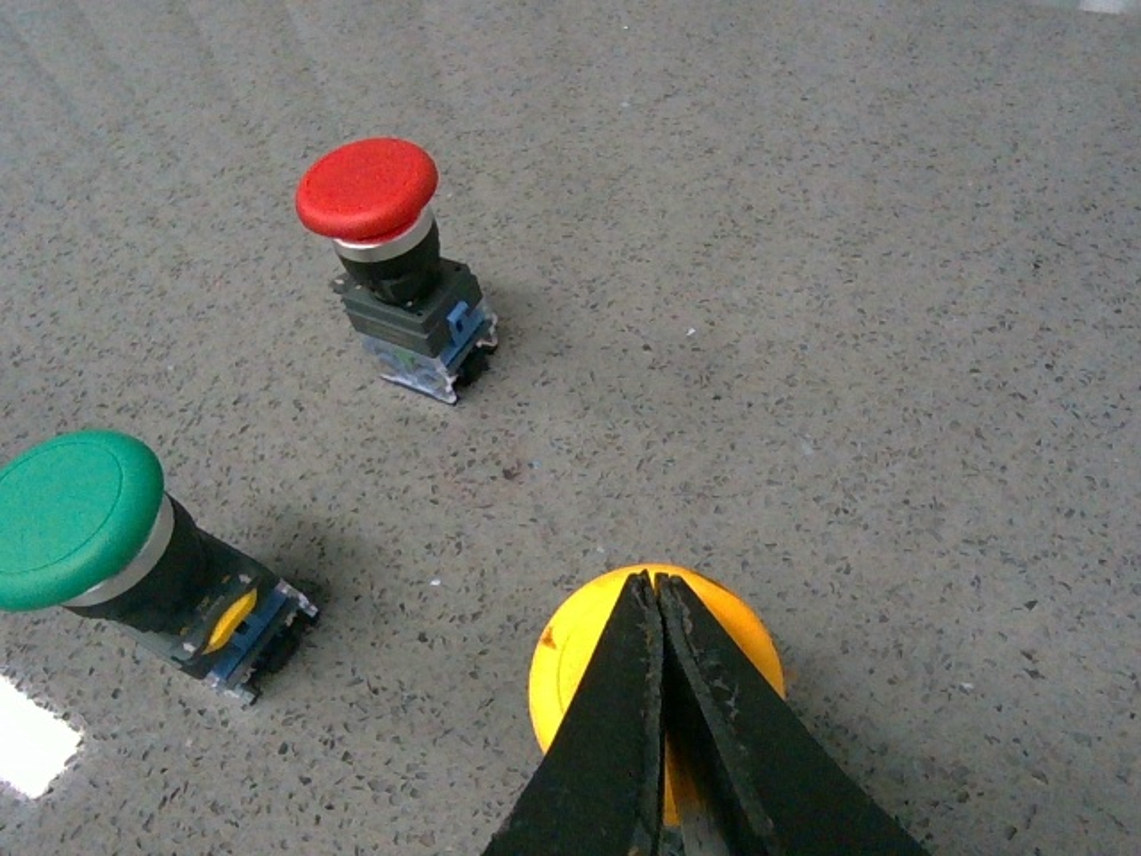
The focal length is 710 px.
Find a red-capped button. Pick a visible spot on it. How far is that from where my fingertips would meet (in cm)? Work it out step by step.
Where the fingertips would meet: pixel (626, 596), depth: about 10.0 cm
Red-capped button: pixel (366, 191), depth: about 18.3 cm
Forward = object depth - fingertip depth = 18.3 - 10.0 = 8.3 cm
Right of the fingertips: about -6.1 cm
Down from the fingertips: about -8.6 cm
Total distance = sqrt(forward^2 + right^2 + down^2) = sqrt(8.3^2 + (-6.1)^2 + (-8.6)^2) = 13.4 cm
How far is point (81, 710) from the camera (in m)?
0.188
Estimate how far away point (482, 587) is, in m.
0.200
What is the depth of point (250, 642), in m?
0.175
